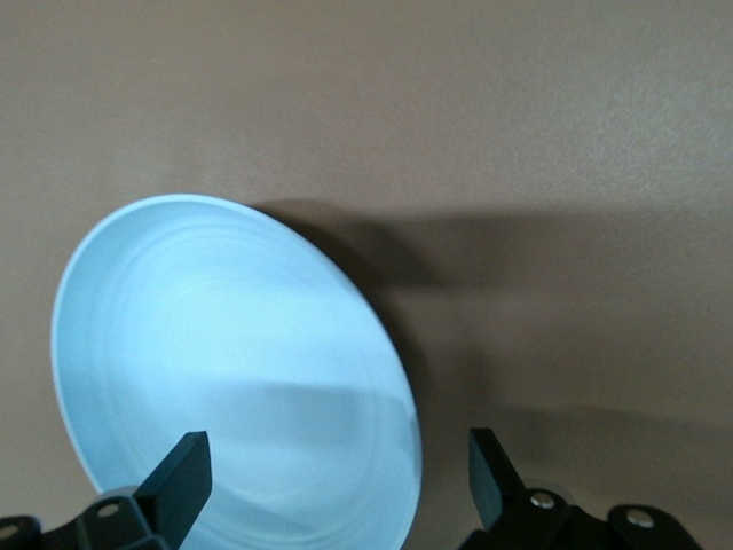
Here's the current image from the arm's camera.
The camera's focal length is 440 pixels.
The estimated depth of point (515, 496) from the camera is 10.9 cm.
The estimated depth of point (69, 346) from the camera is 23.3 cm.
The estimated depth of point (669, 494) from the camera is 15.9 cm.
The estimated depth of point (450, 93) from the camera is 16.3 cm.
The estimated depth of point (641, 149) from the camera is 14.4 cm.
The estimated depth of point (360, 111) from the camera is 17.7 cm.
